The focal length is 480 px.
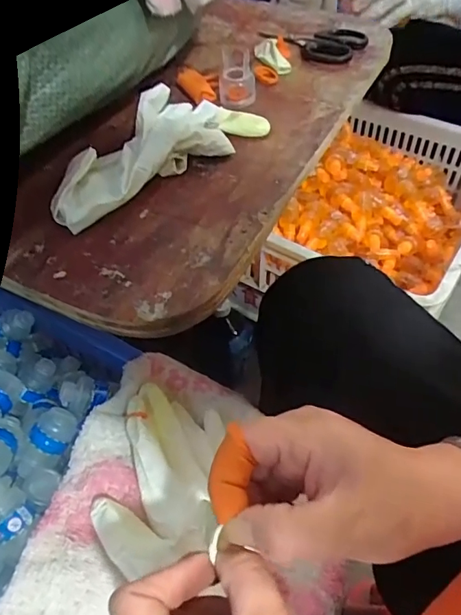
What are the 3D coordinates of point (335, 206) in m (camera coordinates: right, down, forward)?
(0.173, -0.165, 0.791)

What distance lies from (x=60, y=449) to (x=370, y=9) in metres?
0.76

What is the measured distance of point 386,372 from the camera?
38.2 cm

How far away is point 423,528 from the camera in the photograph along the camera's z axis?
211mm

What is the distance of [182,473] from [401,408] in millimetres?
175

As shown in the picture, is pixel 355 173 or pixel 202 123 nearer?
pixel 202 123

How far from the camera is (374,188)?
85.2cm

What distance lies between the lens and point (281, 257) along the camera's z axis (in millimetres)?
717

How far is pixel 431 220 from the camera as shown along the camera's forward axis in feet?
2.80

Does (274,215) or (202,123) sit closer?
(274,215)

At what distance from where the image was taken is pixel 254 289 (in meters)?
0.82

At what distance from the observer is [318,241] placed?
73.3 cm

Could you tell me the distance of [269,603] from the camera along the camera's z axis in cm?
19.6

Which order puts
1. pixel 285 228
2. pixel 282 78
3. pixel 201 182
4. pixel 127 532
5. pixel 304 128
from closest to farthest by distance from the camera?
pixel 127 532 < pixel 201 182 < pixel 304 128 < pixel 282 78 < pixel 285 228

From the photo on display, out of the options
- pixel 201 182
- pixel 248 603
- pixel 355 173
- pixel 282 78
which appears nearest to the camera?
pixel 248 603

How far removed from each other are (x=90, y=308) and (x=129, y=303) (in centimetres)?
2.3

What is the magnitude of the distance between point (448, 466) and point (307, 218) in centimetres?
56.2

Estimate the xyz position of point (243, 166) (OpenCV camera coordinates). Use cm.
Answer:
(1.0, -10.7, 36.5)

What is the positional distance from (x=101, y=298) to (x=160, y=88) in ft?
0.61

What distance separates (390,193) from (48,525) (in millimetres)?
760

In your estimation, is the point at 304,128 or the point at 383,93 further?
the point at 383,93

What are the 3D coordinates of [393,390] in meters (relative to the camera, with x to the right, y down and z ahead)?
(0.128, 0.065, 0.377)

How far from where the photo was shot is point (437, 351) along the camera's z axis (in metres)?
0.38
